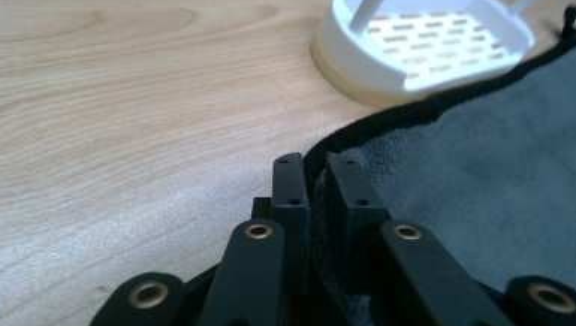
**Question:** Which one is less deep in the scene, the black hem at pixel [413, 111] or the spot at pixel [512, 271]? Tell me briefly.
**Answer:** The spot at pixel [512, 271].

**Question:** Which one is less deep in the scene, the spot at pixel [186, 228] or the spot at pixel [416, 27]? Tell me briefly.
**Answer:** The spot at pixel [186, 228].

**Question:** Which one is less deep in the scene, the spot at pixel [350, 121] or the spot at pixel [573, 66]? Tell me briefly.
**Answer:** The spot at pixel [350, 121].

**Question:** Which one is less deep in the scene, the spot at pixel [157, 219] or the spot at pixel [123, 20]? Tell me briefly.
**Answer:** The spot at pixel [157, 219].

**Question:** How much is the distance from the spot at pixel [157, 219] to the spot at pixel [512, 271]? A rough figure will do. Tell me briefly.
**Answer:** Around 12 centimeters, point to point.

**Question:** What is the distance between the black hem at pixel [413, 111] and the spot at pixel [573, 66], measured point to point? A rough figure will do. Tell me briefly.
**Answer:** Around 20 centimeters, point to point.

